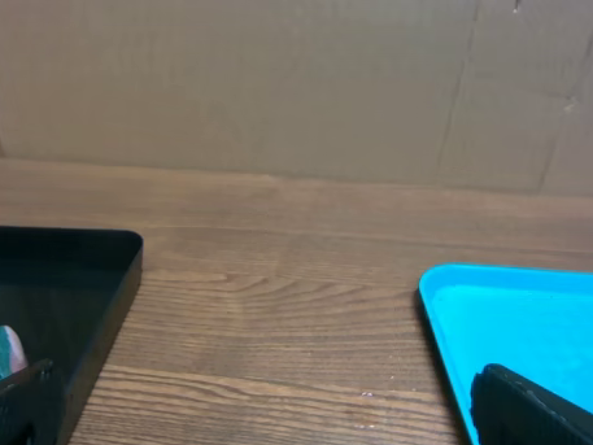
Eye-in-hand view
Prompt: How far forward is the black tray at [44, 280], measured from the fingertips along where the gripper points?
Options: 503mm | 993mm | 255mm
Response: 255mm

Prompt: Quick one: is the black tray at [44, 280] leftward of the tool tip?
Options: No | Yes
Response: Yes

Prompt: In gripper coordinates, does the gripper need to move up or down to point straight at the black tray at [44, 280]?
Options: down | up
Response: down

